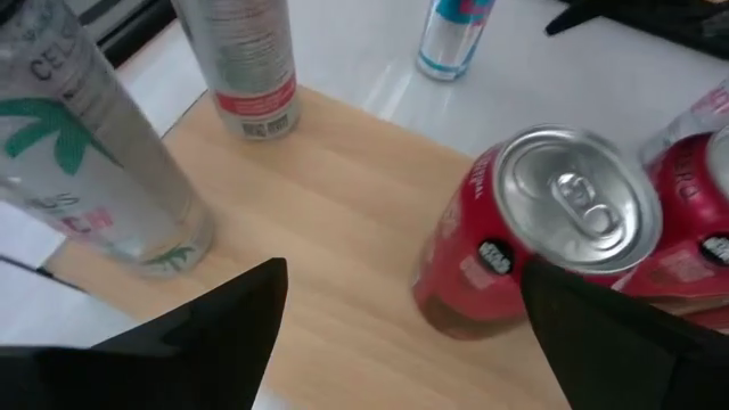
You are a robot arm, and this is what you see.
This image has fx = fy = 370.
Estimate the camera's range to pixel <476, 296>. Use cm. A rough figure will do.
Approx. 14 cm.
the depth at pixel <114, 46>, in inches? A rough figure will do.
Approx. 13 in.
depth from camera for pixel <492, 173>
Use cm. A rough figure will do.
Approx. 12 cm.
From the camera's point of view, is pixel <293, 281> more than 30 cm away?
Nope.
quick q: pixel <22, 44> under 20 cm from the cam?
Yep.
